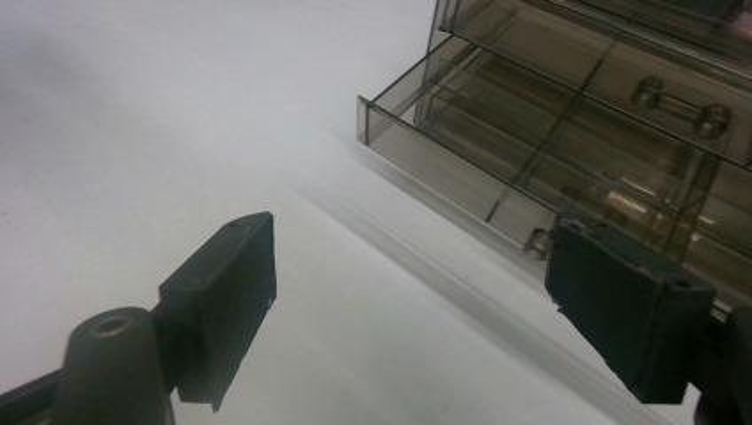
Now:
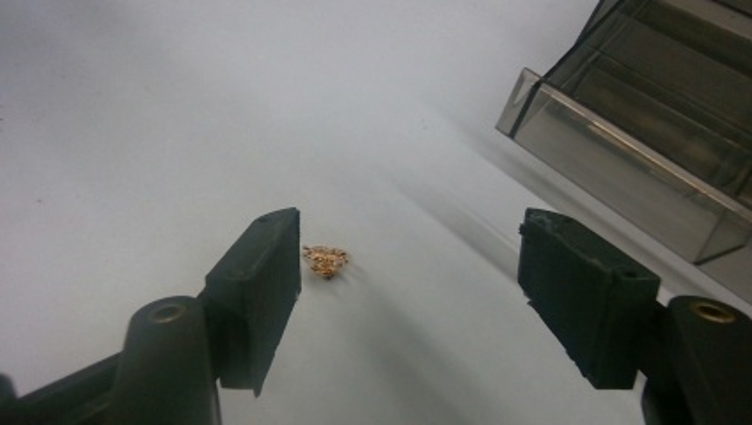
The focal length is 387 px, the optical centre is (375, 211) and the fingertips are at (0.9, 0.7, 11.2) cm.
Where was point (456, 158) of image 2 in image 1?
[337, 163]
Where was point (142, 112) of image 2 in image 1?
[94, 144]
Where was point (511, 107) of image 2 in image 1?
[359, 123]
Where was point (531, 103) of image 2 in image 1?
[369, 121]
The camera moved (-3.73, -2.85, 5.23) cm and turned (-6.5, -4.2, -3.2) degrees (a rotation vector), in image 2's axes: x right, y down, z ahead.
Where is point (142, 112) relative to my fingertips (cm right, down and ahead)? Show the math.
Match in image 1: (94, 144)
Lens distortion: small
Corrected for the turn = (94, 144) rotated by (6.5, 4.2, 3.2) degrees = (133, 87)
Shift in y = 87 − 112 = -25 px
Pixels from centre = 87 − 211 = -124 px
Depth = (focal length × move down − pixels from centre × move ahead) / shift = (387 × (-2.85) − (-124) × 5.23) / (-25) = (-1102.95 − (-648.52)) / (-25) = -454.43 / (-25) = 18.2 cm
Right of the camera = (x − centre x) × depth / focal length = (142 − 375) × 18.2 / 387 = -11.0 cm
Down from the camera = (y − centre y) × depth / focal length = (112 − 211) × 18.2 / 387 = -4.7 cm
Offset = (right, down, depth) − fingertips = (-11.0, -4.7, 18.2) − (0.9, 0.7, 11.2) = (-11.9, -5.4, 7.0) cm
Between the fingers? no
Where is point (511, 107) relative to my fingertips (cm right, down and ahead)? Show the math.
Match in image 1: (359, 123)
Lens distortion: small
Corrected for the turn = (359, 123) rotated by (6.5, 4.2, 3.2) degrees = (394, 75)
Shift in x = 394 − 511 = -117 px
Pixels from centre = 394 − 375 = 19 px
Depth = (focal length × move right − pixels from centre × move ahead) / shift = (387 × (-3.73) − 19 × 5.23) / (-117) = (-1443.51 − 99.37) / (-117) = -1542.88 / (-117) = 13.2 cm
Right of the camera = (x − centre x) × depth / focal length = (511 − 375) × 13.2 / 387 = 4.6 cm
Down from the camera = (y − centre y) × depth / focal length = (107 − 211) × 13.2 / 387 = -3.5 cm
Offset = (right, down, depth) − fingertips = (4.6, -3.5, 13.2) − (0.9, 0.7, 11.2) = (3.7, -4.2, 2.0) cm
Between the fingers? no
